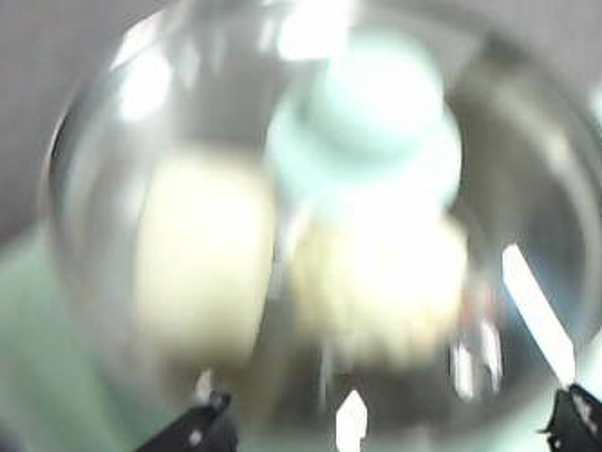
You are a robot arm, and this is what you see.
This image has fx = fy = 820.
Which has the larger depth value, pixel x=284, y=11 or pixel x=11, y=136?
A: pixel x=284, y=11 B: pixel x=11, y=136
B: pixel x=11, y=136
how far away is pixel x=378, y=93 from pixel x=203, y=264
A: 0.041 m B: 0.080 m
B: 0.080 m
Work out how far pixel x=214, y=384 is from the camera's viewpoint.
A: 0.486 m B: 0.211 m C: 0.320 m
B: 0.211 m
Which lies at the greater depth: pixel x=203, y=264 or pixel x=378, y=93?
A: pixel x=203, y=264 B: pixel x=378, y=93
A: pixel x=203, y=264
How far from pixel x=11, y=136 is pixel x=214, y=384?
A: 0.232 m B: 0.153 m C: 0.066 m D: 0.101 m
A: 0.232 m
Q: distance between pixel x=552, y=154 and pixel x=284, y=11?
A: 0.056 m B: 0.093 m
B: 0.093 m
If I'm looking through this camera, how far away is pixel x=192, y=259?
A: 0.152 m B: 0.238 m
B: 0.238 m
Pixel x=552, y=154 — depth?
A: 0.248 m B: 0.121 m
A: 0.248 m
